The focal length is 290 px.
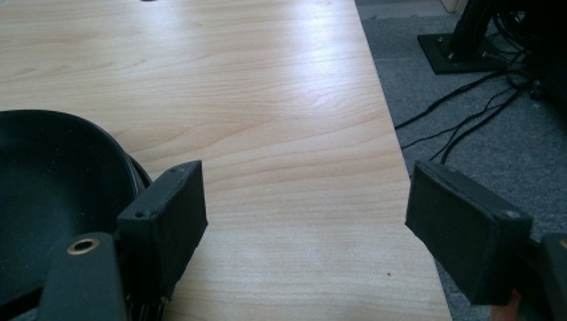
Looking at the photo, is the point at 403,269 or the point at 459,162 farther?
the point at 459,162

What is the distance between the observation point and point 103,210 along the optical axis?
0.159 metres

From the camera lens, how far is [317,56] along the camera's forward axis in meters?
0.258

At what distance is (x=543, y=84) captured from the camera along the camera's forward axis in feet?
3.586

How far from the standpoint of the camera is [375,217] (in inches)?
6.28

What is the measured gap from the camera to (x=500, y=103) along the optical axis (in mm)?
1109

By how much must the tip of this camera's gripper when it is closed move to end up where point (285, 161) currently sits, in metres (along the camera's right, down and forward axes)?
(-0.007, -0.006, 0.077)

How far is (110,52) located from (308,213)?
0.898 feet

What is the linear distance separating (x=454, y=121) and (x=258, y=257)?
114.6cm

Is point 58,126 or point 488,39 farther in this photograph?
point 488,39

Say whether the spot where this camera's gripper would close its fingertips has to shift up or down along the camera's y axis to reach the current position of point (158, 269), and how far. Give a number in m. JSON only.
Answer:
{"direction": "down", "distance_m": 0.018}

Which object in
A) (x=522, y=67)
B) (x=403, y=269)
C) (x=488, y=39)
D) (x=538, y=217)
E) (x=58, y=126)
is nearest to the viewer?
(x=403, y=269)

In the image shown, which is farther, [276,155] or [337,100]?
[337,100]

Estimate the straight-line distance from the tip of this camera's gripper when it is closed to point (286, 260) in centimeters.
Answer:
5.9

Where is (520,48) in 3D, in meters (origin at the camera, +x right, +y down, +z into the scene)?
(1.049, -0.491, 1.272)

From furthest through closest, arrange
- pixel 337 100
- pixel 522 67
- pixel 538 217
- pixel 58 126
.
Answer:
pixel 522 67, pixel 538 217, pixel 337 100, pixel 58 126

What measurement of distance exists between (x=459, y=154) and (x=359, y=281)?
1018 millimetres

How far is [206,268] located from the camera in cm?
15.2

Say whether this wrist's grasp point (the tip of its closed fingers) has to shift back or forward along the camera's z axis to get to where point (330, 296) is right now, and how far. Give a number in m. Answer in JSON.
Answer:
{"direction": "forward", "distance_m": 0.025}

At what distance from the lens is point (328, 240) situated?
15.5 cm

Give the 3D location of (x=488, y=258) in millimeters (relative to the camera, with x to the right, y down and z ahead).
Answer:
(45, 22, 63)

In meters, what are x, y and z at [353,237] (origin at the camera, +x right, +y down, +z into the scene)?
(0.037, 0.041, 0.154)

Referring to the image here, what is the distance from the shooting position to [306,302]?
13.7 cm

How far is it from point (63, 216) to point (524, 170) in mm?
1176

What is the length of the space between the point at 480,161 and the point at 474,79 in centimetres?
43.9

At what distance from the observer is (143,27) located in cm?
32.7

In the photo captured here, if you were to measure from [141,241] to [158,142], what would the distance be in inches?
6.36
